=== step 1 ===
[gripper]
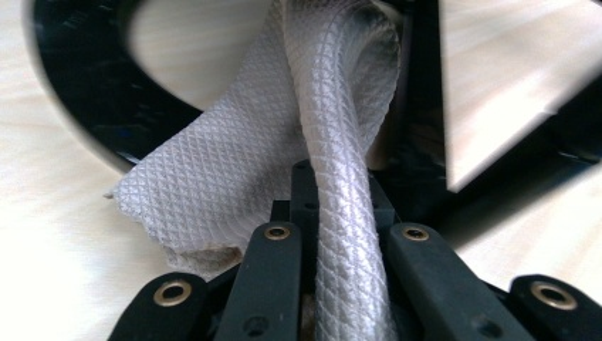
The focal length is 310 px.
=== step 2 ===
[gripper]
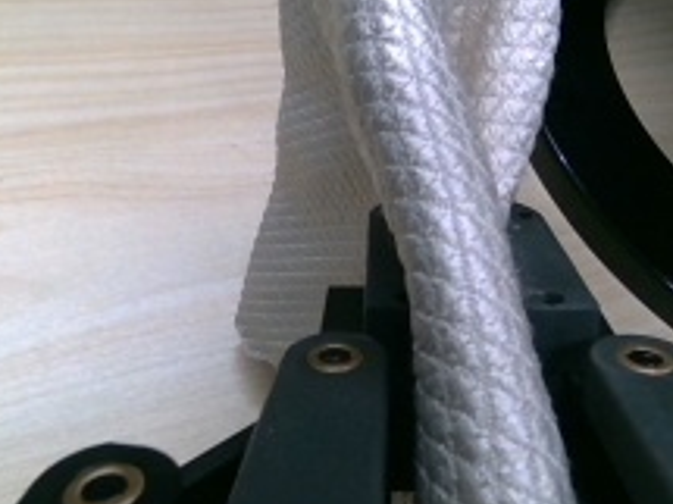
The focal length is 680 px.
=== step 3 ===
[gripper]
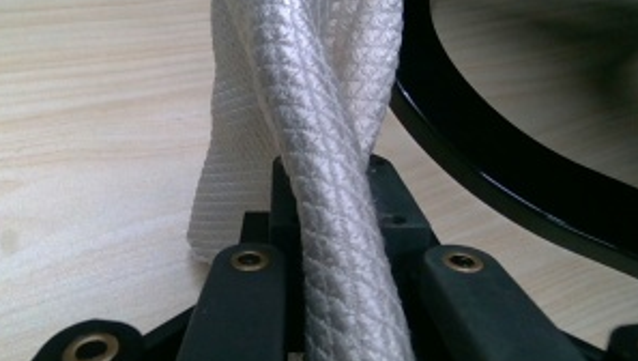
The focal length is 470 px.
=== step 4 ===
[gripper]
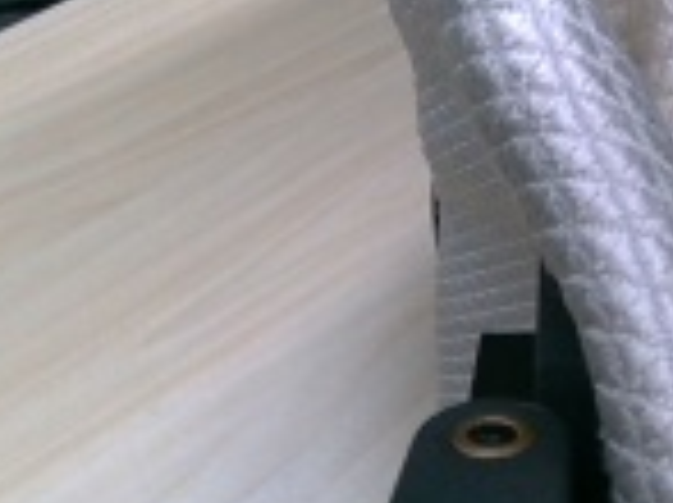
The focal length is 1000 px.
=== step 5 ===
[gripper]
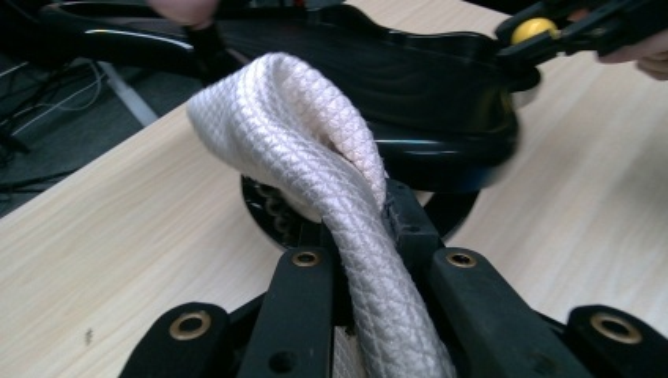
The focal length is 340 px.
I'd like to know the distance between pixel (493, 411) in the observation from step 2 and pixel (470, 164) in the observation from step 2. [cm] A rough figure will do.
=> 3 cm
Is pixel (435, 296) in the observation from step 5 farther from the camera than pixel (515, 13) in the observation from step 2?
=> no
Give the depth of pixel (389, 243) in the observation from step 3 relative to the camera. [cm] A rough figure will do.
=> 8 cm
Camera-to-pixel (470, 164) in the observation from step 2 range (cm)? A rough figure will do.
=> 8 cm
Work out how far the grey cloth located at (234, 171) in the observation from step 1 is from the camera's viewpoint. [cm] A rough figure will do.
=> 12 cm
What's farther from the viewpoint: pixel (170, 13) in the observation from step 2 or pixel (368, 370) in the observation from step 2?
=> pixel (170, 13) in the observation from step 2
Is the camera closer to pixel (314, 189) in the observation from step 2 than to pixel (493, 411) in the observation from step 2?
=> no
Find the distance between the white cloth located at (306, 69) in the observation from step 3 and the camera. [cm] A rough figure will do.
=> 9 cm
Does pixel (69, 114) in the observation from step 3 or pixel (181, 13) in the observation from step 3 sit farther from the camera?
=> pixel (181, 13) in the observation from step 3
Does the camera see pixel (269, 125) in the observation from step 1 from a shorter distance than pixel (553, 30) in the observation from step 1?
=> yes
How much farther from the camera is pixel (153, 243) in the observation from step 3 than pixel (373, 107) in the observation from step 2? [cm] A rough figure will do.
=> 9 cm
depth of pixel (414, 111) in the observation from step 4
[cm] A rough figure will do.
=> 40 cm
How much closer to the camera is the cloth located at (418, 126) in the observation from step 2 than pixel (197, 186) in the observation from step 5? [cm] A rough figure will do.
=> 32 cm
